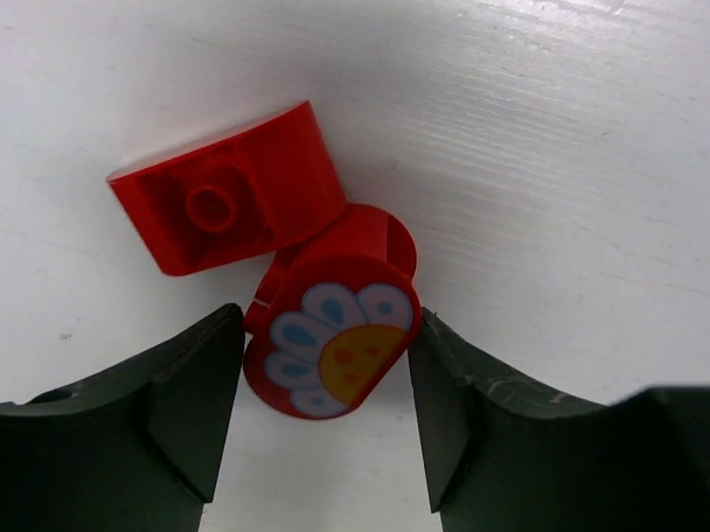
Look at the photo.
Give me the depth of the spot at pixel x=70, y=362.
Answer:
approximately 0.183 meters
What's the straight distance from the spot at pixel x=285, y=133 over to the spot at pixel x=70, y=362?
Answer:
approximately 0.141 meters
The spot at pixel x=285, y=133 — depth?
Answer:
approximately 0.113 meters
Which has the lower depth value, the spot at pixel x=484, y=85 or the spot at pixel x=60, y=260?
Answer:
the spot at pixel x=484, y=85
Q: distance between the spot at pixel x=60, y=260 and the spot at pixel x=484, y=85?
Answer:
approximately 0.150 meters
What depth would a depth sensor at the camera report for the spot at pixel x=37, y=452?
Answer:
approximately 0.049 meters
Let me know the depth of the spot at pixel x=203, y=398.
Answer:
approximately 0.106 meters
